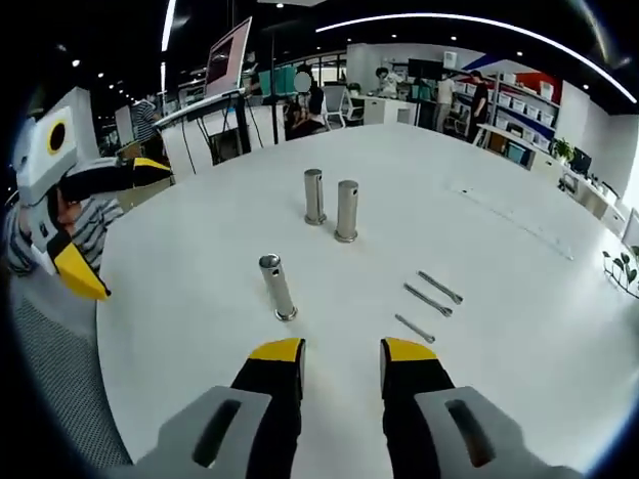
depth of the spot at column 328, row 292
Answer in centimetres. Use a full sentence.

The depth of the spot at column 328, row 292 is 18.5 centimetres.

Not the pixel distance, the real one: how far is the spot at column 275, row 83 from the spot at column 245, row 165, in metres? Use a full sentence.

Measured point to point, the spot at column 275, row 83 and the spot at column 245, row 165 are 1.453 metres apart.

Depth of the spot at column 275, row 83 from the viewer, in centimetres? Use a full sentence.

From where the picture was taken, the spot at column 275, row 83 is about 138.2 centimetres away.

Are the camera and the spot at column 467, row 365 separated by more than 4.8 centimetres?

yes

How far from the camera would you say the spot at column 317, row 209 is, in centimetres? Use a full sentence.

From the lens, the spot at column 317, row 209 is about 25.1 centimetres away.

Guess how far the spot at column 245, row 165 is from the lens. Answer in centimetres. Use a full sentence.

Measured from the camera, the spot at column 245, row 165 is 44.0 centimetres away.

